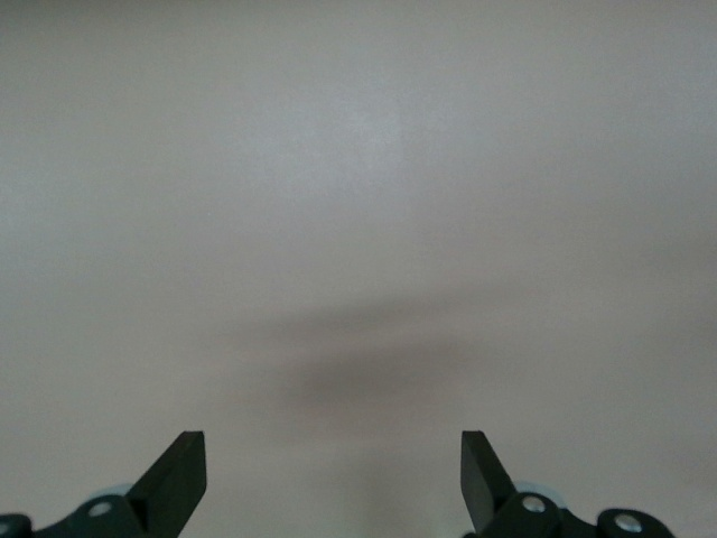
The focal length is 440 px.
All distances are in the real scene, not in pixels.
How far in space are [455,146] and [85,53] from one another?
488mm

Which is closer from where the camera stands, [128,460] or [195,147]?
[195,147]

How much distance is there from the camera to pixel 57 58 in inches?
21.66

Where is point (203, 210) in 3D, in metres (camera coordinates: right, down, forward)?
(-0.212, -0.085, 0.580)

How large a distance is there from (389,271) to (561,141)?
28.2 cm

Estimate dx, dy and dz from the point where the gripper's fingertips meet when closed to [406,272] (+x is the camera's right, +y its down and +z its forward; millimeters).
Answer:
(70, -64, 428)

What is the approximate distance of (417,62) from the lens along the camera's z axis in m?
0.548

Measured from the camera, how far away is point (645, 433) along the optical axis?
62.6 centimetres

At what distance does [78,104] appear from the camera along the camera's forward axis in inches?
22.00

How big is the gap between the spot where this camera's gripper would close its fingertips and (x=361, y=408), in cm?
47.8

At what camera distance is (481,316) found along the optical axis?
60.1 centimetres

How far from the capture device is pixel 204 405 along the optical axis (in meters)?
0.625

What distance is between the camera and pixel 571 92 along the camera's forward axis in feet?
1.814

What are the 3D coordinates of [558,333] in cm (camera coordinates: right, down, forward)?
(27.4, 8.3, 60.4)

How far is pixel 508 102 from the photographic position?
55.5 centimetres

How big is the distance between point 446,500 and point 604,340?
1.076ft

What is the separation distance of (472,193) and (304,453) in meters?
0.440

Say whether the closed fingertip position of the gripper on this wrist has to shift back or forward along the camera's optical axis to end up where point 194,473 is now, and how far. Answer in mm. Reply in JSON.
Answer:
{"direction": "back", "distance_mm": 22}

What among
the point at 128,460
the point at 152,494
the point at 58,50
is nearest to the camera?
the point at 152,494

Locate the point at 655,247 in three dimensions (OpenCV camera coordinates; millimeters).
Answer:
(399, -36, 584)

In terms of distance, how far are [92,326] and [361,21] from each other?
0.548 meters

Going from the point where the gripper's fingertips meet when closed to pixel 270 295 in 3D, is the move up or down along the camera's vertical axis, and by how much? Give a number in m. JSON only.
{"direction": "up", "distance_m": 0.033}

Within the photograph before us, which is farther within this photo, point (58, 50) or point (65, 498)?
point (65, 498)

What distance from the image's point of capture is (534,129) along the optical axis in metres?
0.560

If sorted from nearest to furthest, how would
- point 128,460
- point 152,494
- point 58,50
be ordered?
point 152,494 < point 58,50 < point 128,460

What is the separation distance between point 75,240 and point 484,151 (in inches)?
22.16

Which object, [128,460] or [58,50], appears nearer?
[58,50]
